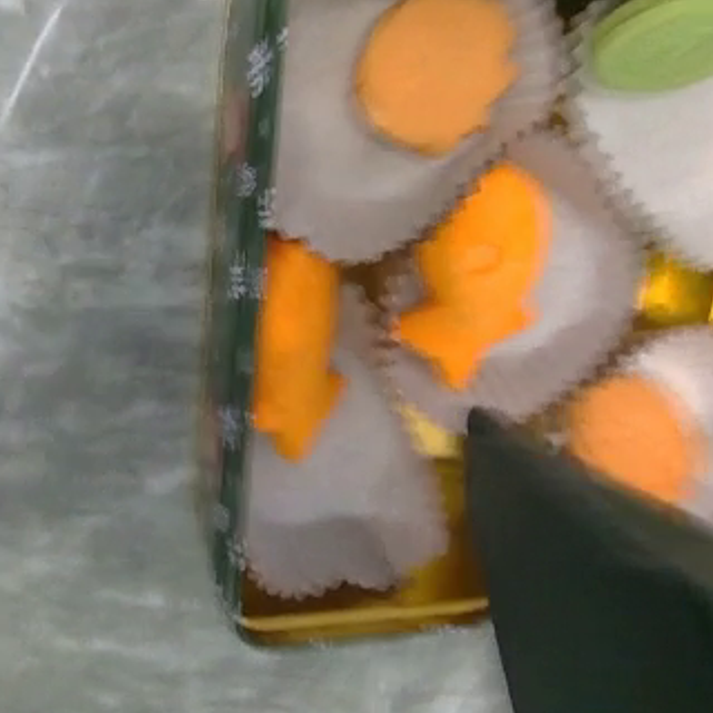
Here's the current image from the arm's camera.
The green round at (685,27), when compared with the fish-shaped cookie at (482,277) in the photo, sits on the right.
the on-screen vertical direction for getting the smaller orange round at (638,435) to the green round at (685,27) is up
The horizontal direction the fish-shaped cookie at (482,277) must move in the image to reach the smaller orange round at (638,435) is right.
direction to move the tin at (232,337) to reach the green round at (685,27), left or right: right
For the fish-shaped cookie at (482,277) versus the green round at (685,27) in the camera frame, the vertical direction is down.
the on-screen vertical direction for getting the green round at (685,27) to the tin at (232,337) is down
